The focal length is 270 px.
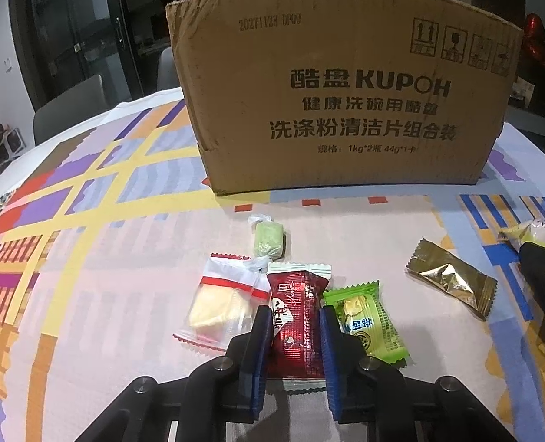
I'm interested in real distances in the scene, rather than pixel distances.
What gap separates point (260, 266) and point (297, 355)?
0.060m

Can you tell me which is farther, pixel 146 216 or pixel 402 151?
pixel 146 216

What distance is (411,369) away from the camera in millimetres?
101

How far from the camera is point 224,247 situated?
17.3 cm

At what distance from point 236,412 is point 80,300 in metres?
0.164

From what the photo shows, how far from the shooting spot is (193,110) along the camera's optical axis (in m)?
0.157

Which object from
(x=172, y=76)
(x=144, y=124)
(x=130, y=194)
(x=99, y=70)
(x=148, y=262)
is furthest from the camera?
(x=99, y=70)

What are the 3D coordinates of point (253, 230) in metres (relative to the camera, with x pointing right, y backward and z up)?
(-0.013, -0.179, -0.007)

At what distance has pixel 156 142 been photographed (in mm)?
321

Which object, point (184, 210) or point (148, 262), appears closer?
point (148, 262)

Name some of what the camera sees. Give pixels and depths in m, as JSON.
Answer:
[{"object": "desk", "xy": [81, 342], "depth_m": 0.131}, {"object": "gold foil packet", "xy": [450, 279], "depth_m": 0.124}, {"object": "red snack packet", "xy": [297, 320], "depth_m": 0.109}, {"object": "pale yellow cake", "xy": [222, 298], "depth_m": 0.134}, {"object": "KUPOH cardboard box", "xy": [355, 103], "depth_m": 0.149}, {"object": "small light-green twist candy", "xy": [270, 240], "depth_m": 0.160}]

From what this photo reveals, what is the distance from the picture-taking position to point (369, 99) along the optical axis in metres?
0.146

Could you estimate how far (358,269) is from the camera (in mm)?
147

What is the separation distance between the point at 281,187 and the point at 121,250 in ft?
0.443

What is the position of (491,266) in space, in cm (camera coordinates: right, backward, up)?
(14.5, -13.2, -2.7)

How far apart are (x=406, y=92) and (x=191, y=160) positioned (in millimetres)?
209

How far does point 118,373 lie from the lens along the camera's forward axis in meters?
0.116

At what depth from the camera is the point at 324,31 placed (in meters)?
0.117
